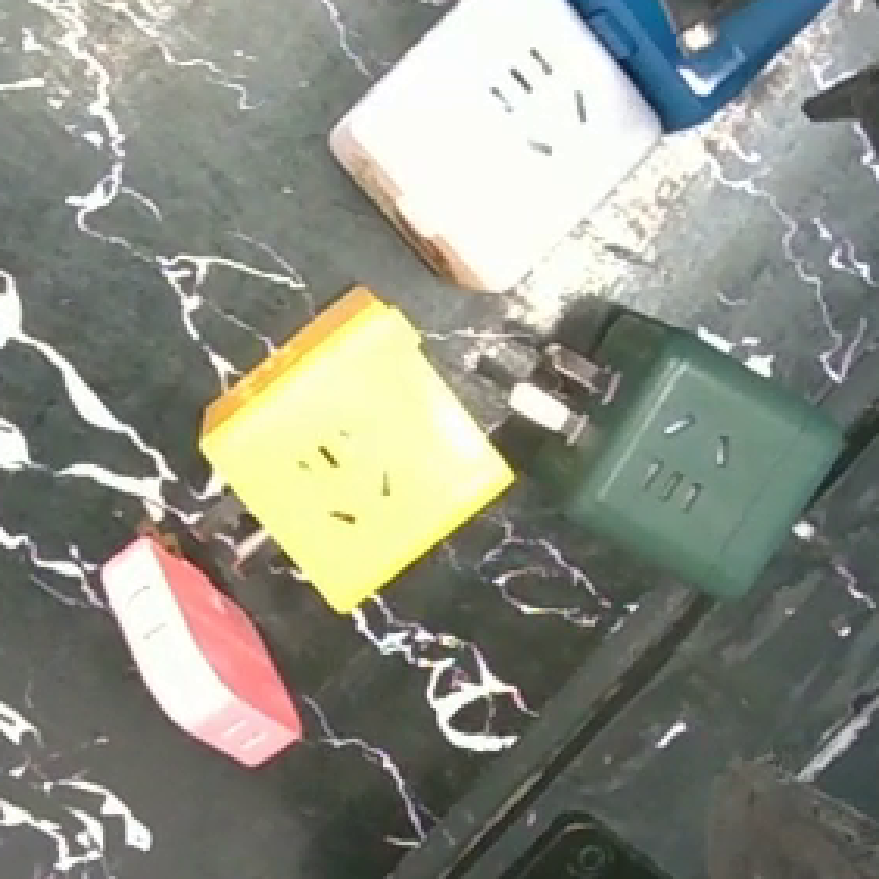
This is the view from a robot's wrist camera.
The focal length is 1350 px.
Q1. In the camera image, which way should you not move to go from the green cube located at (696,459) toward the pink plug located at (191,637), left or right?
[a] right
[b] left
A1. a

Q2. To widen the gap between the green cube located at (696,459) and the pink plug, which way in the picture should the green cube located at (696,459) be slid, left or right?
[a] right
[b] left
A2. a

